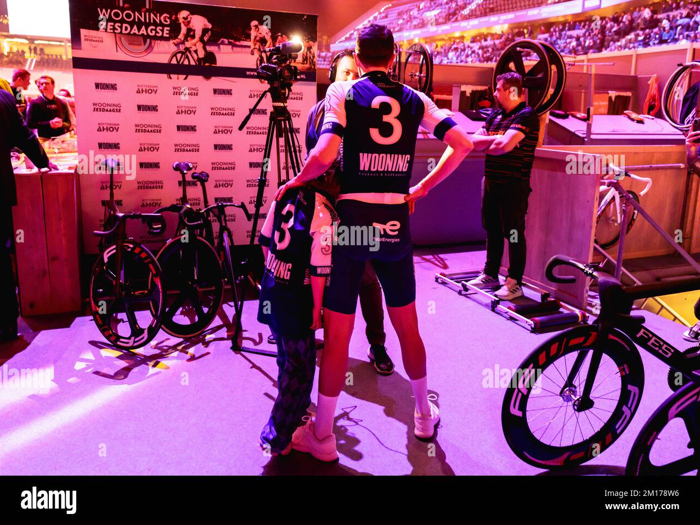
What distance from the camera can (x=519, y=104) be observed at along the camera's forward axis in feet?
12.2

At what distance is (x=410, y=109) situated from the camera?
76.9 inches

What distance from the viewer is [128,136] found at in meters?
3.91

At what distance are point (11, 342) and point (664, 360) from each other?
339 centimetres

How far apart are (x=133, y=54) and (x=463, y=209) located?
3.38m

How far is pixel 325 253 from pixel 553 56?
2.67 meters

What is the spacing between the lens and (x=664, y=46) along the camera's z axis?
6203mm

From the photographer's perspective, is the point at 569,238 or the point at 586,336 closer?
the point at 586,336

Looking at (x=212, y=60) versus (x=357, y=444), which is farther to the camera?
(x=212, y=60)

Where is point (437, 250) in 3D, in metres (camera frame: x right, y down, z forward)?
(0.89, -0.12, 5.38)

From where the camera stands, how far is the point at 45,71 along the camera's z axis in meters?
6.93

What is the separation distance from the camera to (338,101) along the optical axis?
1.89m

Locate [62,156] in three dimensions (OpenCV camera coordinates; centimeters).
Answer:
(-272, -101, 500)

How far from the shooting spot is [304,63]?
4.36 m

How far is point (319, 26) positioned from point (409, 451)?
36.0 ft

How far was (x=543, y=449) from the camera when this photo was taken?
204 cm

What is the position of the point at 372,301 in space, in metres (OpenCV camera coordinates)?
(0.13, 0.22, 2.92)

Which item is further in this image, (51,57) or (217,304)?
(51,57)

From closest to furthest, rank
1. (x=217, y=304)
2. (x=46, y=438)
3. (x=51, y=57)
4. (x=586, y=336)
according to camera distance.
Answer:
(x=586, y=336)
(x=46, y=438)
(x=217, y=304)
(x=51, y=57)

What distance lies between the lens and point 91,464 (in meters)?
2.09

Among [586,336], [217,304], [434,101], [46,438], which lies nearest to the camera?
[586,336]

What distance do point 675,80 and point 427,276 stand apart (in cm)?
283

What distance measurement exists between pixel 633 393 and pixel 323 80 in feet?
13.6
